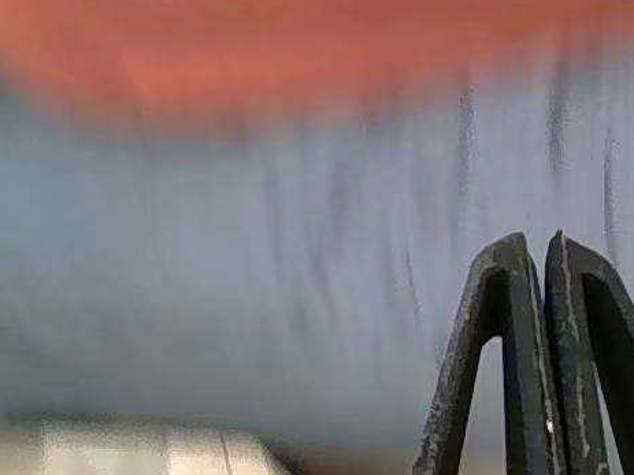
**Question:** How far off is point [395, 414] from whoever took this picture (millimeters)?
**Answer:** 406

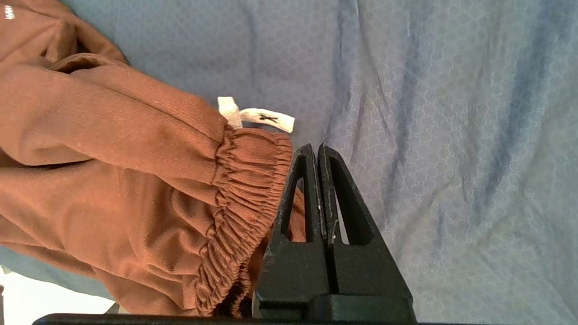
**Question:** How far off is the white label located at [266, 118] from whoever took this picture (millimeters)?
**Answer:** 229

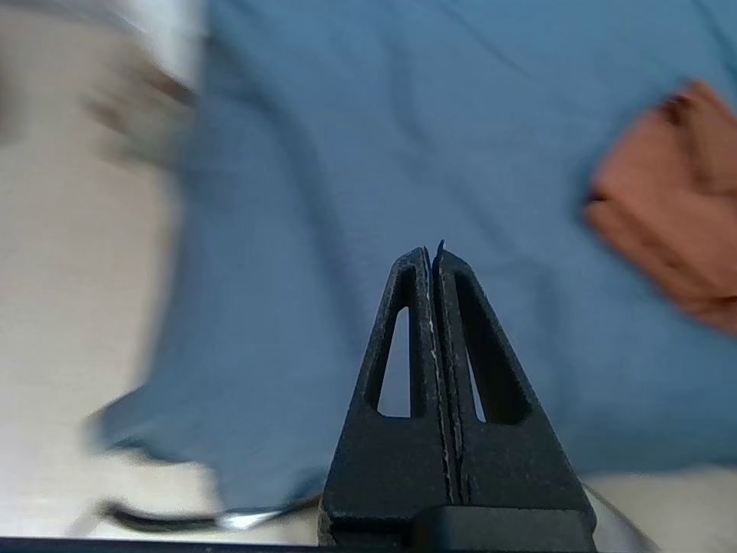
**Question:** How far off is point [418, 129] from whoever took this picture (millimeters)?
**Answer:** 438

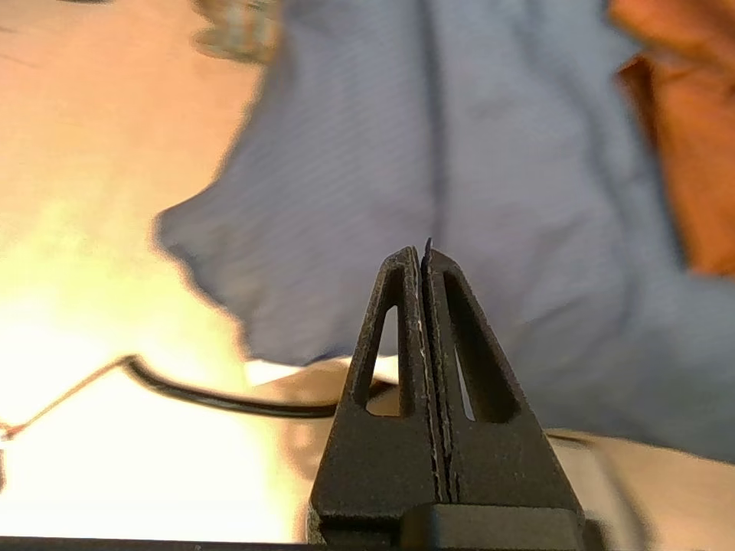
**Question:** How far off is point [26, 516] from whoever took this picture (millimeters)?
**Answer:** 706

